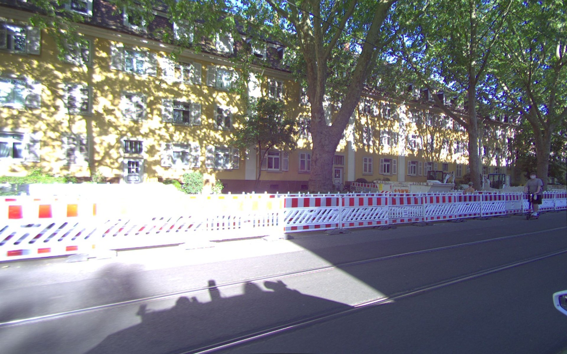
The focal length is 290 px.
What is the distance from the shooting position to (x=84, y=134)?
17816 mm

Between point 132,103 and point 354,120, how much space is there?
1973 cm

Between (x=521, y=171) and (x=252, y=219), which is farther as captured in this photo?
(x=521, y=171)

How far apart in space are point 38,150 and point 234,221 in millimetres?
15193

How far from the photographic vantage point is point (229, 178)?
22.5 meters

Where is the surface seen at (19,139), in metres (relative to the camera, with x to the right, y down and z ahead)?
(-15.11, -2.19, 16.49)

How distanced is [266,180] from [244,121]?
4.97 meters

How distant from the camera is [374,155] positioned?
30660 mm

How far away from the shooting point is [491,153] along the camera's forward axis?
144ft

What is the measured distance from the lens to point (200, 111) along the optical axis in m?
21.4

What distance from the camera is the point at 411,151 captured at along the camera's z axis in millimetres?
33682

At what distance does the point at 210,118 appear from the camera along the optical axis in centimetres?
2174

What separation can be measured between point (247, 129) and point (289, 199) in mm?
13197

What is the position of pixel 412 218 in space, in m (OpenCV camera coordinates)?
(4.67, 1.38, 10.70)

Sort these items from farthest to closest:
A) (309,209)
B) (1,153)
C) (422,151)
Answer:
(422,151) → (1,153) → (309,209)

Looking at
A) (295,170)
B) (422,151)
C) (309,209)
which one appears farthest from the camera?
(422,151)

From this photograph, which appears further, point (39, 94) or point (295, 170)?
point (295, 170)

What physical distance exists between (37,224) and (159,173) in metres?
13.9

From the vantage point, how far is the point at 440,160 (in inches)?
1438

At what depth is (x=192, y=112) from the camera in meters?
21.0

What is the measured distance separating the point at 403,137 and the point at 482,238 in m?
27.2

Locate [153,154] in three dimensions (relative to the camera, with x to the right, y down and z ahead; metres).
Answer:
(-9.00, -1.63, 19.82)

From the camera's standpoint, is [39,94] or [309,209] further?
[39,94]
